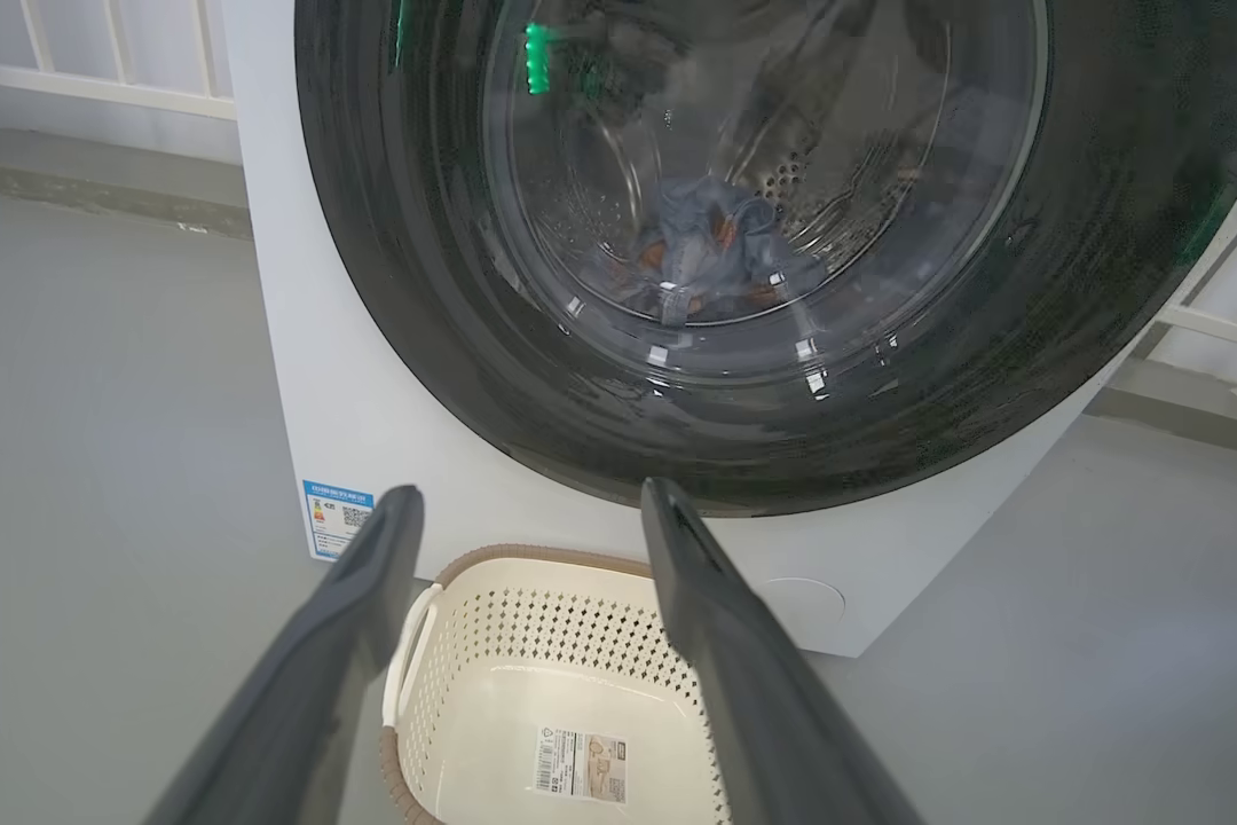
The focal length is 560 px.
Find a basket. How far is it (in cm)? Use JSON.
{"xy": [546, 731], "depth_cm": 48.1}
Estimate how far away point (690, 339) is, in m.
0.39
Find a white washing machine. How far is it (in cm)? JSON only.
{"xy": [517, 150], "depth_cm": 33.1}
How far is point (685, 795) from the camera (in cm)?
45.2
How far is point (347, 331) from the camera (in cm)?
39.7
